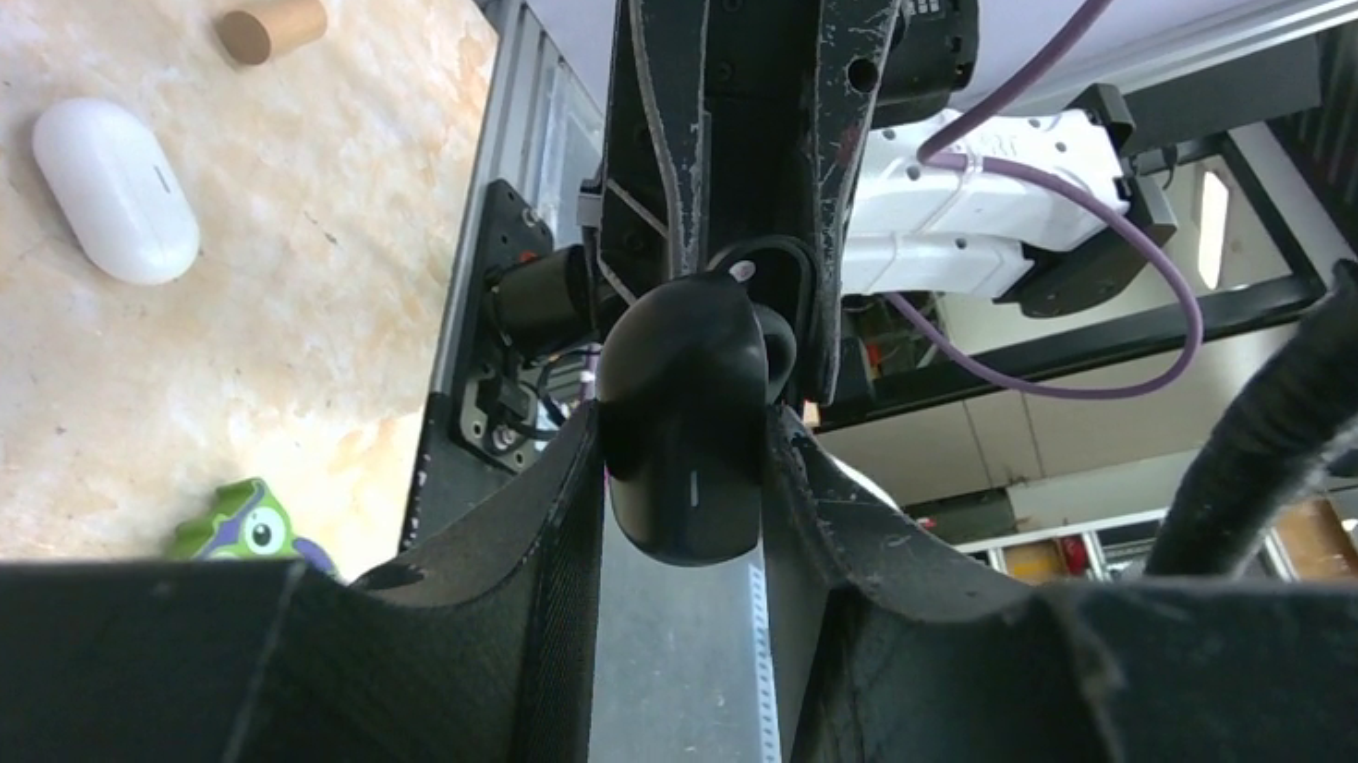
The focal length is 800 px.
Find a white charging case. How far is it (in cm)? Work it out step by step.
Location: (111, 180)
Edges: (72, 101), (162, 281)
Apparent size = √((162 − 72)² + (281 − 101)²) = 201 px
Actual size ≈ 6.6 cm
Distance = focal length × actual size ÷ apparent size = 800 × 6.6 ÷ 201 = 26.3 cm
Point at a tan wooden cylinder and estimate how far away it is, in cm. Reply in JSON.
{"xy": [279, 23], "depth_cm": 36.6}
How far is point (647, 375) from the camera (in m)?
0.13
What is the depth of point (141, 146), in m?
0.28
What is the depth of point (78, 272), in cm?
27.3
